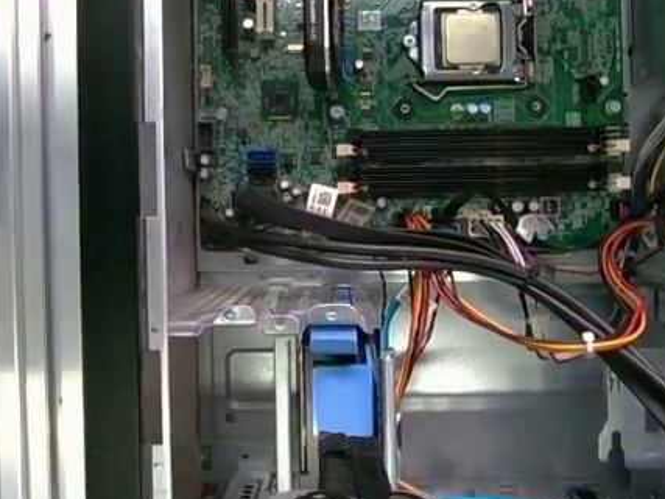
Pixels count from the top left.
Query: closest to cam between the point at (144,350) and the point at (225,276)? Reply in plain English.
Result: It looks like the point at (144,350) is nearer.
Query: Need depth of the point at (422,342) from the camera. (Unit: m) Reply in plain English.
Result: Somewhere near 0.30m.
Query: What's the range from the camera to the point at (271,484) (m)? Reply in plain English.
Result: Estimated at 0.35m.
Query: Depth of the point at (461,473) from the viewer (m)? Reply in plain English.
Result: Around 0.38m.
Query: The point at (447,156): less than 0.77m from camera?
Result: Yep
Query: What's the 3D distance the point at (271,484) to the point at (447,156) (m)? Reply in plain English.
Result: Close to 0.21m.
